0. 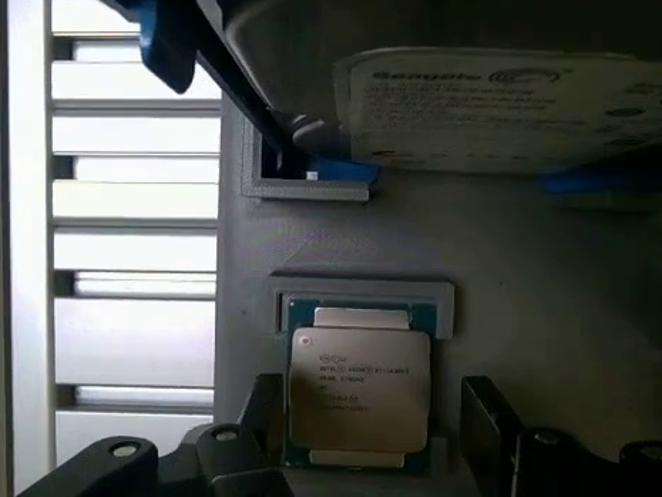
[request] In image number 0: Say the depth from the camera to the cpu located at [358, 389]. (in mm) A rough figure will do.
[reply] 169 millimeters, roughly.
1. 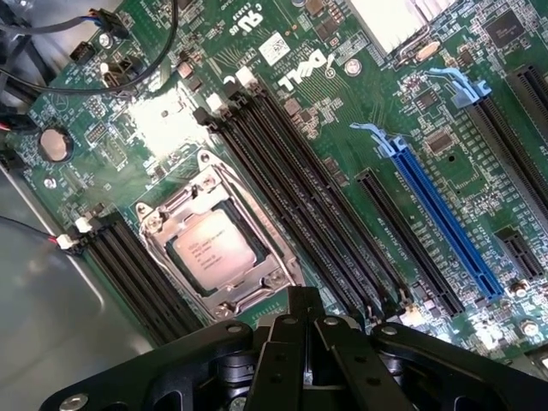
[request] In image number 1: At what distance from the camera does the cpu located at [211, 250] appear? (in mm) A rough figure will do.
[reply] Somewhere near 200 millimeters.
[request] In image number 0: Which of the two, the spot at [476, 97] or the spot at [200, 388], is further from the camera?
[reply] The spot at [200, 388] is the farther one.
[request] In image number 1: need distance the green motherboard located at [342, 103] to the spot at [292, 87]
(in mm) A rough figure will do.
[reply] Around 28 millimeters, point to point.
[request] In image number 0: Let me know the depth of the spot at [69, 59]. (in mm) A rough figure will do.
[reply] Maybe 189 millimeters.
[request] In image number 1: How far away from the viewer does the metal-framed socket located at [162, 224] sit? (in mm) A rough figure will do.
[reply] It's 207 millimeters away.
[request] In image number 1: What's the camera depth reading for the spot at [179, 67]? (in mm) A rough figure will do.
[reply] About 186 millimeters.
